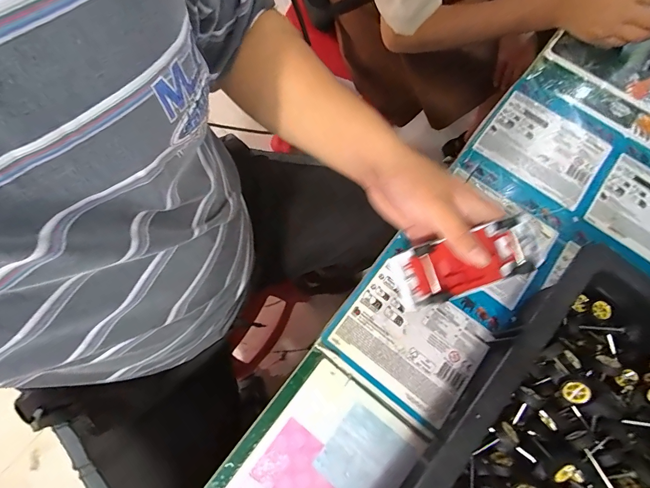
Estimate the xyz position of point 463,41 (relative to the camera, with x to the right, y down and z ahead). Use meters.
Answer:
(0.215, -0.314, 0.540)

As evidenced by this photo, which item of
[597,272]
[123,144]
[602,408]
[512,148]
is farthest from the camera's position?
[512,148]

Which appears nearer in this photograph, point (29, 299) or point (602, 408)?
point (29, 299)

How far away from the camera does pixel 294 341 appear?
3.414 ft

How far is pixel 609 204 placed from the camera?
0.401 meters

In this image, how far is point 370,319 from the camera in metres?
0.358

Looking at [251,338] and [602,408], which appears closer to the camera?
[602,408]

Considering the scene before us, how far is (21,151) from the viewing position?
0.164 metres

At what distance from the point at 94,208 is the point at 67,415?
12.36 inches

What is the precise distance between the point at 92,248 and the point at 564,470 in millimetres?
342

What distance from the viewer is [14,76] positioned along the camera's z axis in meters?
0.148

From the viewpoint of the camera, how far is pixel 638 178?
16.13 inches

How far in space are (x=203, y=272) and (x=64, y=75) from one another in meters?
0.204

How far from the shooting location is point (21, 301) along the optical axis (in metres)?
0.204

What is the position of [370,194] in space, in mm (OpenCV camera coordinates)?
(45, -48, 340)

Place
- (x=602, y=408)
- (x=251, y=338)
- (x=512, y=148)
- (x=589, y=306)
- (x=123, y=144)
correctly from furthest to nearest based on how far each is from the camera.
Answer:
(x=251, y=338)
(x=512, y=148)
(x=589, y=306)
(x=602, y=408)
(x=123, y=144)

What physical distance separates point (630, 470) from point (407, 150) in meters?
0.284

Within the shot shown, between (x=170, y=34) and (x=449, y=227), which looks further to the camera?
(x=449, y=227)

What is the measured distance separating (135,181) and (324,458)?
282 millimetres

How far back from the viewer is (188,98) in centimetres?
23.4

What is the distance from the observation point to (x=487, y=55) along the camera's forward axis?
2.338ft

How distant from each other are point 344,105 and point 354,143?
3.9 centimetres

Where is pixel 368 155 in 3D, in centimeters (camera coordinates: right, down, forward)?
(4.0, -8.2, 32.1)
